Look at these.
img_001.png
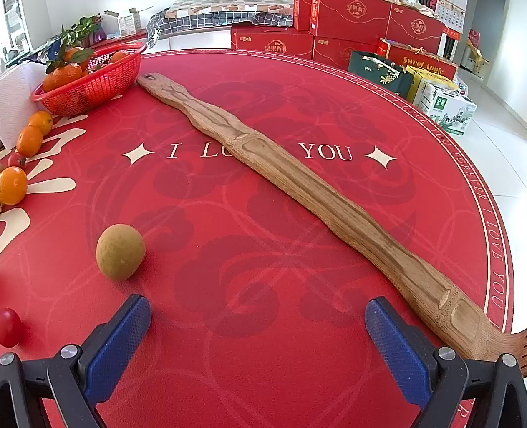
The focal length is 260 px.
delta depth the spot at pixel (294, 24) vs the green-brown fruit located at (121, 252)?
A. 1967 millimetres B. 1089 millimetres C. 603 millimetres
B
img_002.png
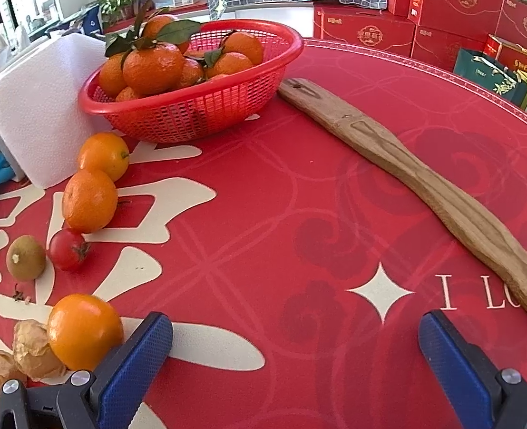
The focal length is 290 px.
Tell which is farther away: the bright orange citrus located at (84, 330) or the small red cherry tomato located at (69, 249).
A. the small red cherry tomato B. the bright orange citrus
A
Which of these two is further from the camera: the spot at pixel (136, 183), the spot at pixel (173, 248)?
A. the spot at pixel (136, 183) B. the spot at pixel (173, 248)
A
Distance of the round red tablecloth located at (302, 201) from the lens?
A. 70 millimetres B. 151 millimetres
B
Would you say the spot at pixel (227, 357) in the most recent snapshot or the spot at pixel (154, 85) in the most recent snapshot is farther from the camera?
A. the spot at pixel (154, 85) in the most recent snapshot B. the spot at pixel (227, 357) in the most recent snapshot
A
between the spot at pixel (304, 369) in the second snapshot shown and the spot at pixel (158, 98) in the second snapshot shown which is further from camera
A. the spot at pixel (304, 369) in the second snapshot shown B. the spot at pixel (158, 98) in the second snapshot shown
B
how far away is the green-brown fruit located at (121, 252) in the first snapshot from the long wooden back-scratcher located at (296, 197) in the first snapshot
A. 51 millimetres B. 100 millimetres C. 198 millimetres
B
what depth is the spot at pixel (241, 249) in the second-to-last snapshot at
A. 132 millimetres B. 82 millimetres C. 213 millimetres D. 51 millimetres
A
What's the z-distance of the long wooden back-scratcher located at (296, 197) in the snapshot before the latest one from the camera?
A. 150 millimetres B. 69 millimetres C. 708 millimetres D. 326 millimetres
A
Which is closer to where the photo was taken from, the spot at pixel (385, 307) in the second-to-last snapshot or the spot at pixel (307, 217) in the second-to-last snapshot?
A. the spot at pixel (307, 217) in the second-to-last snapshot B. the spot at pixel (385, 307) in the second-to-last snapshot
B
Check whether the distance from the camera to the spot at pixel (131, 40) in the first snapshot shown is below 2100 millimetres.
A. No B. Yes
B
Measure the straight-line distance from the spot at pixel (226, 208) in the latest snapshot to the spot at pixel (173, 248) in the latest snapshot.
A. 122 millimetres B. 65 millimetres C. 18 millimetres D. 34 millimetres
D
